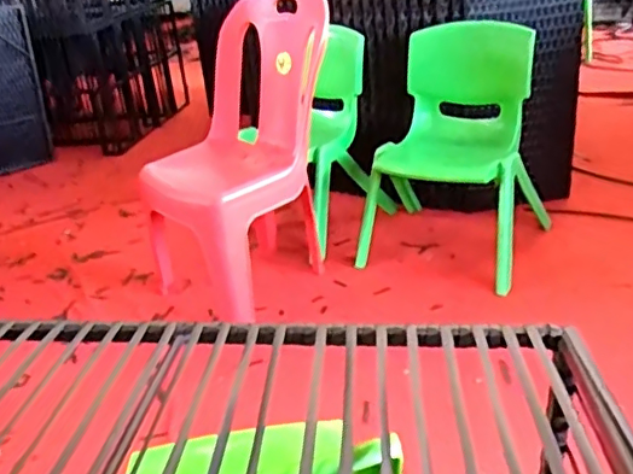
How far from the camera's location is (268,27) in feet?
5.06

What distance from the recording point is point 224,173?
63.59 inches

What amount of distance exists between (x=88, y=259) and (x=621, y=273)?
4.347 ft

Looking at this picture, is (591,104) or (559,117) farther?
(591,104)

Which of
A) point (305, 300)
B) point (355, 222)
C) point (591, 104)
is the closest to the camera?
point (305, 300)

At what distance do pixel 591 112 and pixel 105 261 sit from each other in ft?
5.40

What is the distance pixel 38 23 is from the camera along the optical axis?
2.50 metres

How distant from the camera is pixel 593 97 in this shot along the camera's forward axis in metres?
2.44

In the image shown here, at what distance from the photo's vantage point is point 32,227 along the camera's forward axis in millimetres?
2023

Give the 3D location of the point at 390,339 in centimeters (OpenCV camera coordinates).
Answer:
(6.2, 8.7, 57.3)

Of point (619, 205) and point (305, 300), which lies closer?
point (305, 300)

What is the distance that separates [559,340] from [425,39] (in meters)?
1.20

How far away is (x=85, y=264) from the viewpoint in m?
1.77

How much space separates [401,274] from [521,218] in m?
0.32

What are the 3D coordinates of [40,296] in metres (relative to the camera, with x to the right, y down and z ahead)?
(-0.734, 0.157, 1.736)

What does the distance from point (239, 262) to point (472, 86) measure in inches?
27.81

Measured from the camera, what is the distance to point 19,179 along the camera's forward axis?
2532 mm

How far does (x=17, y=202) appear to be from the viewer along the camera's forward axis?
2.35 meters

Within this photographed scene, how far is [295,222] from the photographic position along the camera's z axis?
1.92 metres

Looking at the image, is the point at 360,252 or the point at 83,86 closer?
the point at 360,252

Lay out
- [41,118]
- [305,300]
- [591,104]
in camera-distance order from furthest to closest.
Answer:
[41,118]
[591,104]
[305,300]

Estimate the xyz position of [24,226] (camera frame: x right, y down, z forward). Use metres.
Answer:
(-0.914, -0.034, 2.048)

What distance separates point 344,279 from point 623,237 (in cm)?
66.8
